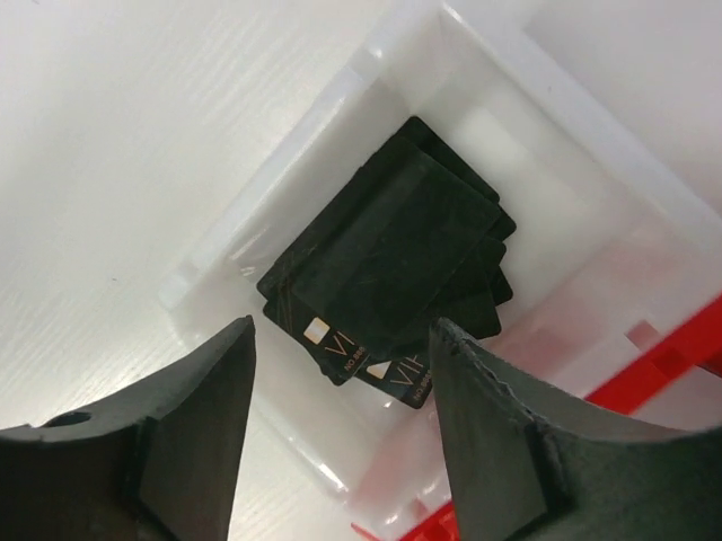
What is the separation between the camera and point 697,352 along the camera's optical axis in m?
0.13

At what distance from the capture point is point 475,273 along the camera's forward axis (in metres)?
0.21

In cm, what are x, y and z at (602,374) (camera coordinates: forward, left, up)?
(14.1, -6.9, -3.0)

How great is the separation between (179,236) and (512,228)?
0.538 feet

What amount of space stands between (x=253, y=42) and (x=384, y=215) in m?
0.10

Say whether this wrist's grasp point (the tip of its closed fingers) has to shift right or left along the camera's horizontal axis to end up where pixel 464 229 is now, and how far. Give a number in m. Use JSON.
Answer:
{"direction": "right", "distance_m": 0.050}

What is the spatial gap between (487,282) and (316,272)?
76 millimetres

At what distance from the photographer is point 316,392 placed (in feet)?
0.74

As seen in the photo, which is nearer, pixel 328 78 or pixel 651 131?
pixel 651 131

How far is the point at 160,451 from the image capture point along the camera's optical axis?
0.07 m

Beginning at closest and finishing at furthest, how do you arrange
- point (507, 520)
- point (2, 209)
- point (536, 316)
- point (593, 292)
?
point (507, 520), point (593, 292), point (536, 316), point (2, 209)

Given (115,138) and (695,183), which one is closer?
(695,183)

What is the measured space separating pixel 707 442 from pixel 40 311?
0.32 metres

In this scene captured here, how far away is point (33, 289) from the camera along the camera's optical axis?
0.28 m

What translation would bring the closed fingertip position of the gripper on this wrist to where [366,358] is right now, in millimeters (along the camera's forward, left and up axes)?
(74, -8, -23)

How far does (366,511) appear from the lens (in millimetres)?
177

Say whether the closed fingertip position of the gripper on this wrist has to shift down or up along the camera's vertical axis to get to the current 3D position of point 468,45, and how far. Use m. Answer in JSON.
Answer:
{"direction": "up", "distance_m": 0.084}

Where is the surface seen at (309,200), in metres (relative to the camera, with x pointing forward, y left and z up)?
(0.220, 0.023, 0.032)

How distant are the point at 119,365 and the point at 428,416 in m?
0.18

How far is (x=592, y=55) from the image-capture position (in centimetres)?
19.7

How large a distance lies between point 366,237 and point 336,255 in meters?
0.02

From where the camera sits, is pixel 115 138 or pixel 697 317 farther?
pixel 115 138

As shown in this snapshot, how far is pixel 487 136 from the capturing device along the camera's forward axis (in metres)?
0.21

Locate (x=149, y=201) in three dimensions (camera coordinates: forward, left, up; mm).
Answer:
(252, 111, 36)

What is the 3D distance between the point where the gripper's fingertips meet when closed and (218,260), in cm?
5.0

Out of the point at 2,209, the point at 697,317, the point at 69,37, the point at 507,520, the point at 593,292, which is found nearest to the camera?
the point at 507,520

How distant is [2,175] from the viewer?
0.891 ft
